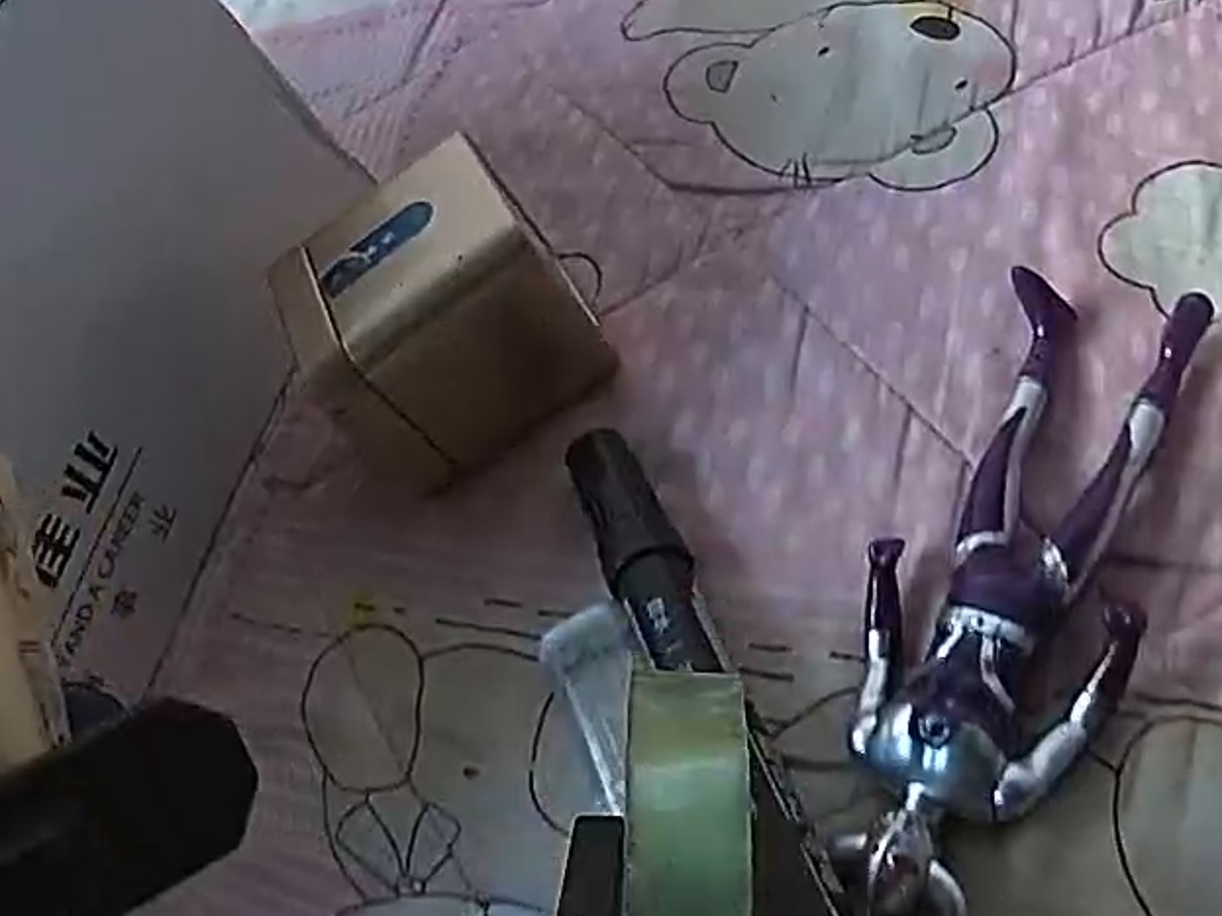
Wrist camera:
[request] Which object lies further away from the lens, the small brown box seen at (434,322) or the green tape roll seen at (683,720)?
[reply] small brown box
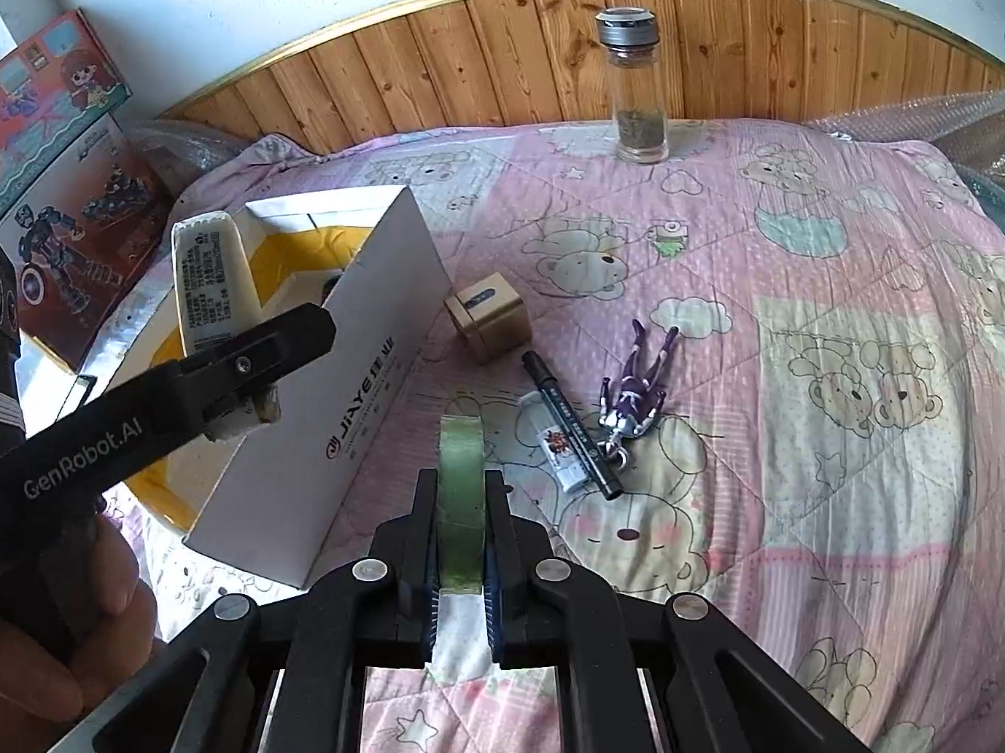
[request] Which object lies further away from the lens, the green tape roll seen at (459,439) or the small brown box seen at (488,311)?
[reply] small brown box
